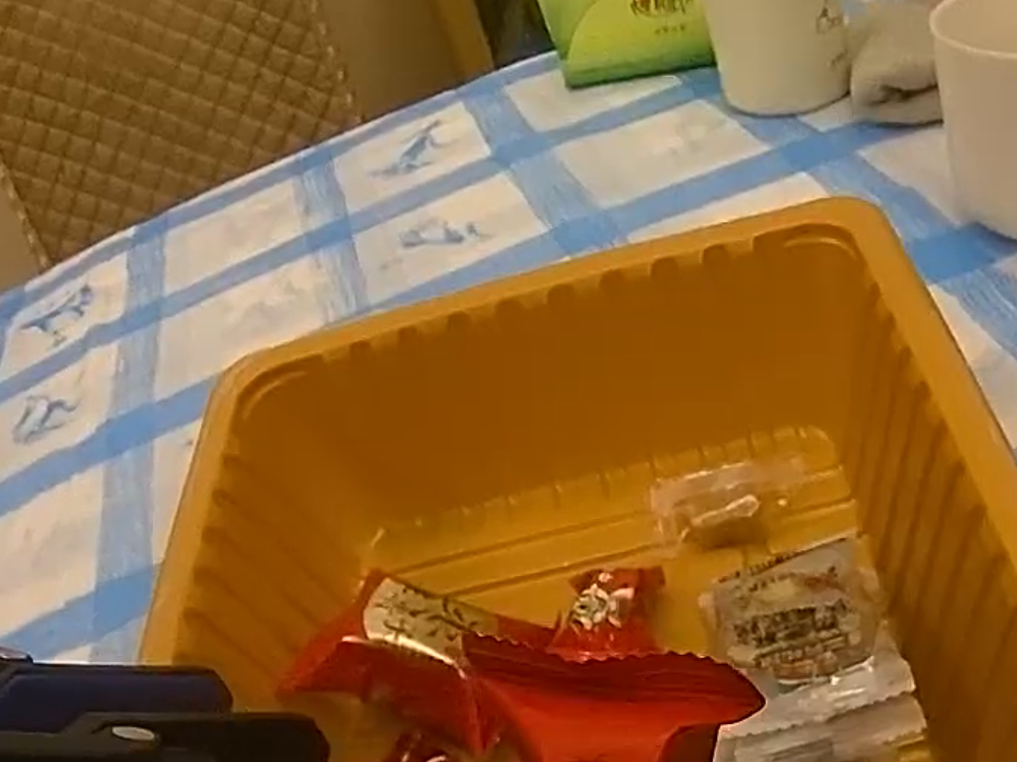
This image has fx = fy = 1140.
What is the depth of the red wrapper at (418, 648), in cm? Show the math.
Real span ≈ 3.2 cm
Endpoints: (398, 709), (437, 595)
Span in pixels = √((437 − 398)² + (709 − 595)²) = 120 px
Depth = focal length × real span / span in pixels = 1140 × 3.2 / 120 = 30.4 cm
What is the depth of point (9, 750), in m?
0.134
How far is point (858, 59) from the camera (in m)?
0.510
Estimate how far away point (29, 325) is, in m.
0.613
